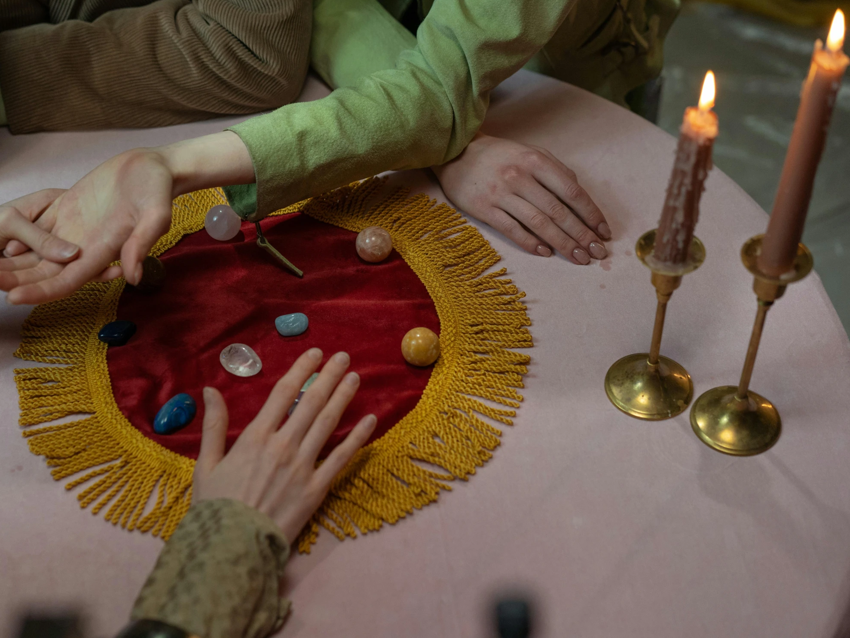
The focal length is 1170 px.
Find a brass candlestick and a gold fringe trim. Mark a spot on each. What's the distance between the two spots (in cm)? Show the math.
Brass candlestick: pixel (740, 404), depth ≈ 81.4 cm
Gold fringe trim: pixel (378, 464), depth ≈ 81.1 cm
Gap in the image plane ≈ 25.5 cm
Depth gap = 81.4 - 81.1 = 0.3 cm
Straight-line distance = √(gap in the image plane² + depth gap²) = √(25.5² + 0.3²) = 25.5 cm
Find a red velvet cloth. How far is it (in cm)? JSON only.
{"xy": [249, 314], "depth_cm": 91.5}
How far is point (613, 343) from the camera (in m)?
0.880
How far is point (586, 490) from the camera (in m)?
0.788
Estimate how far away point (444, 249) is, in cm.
97.1
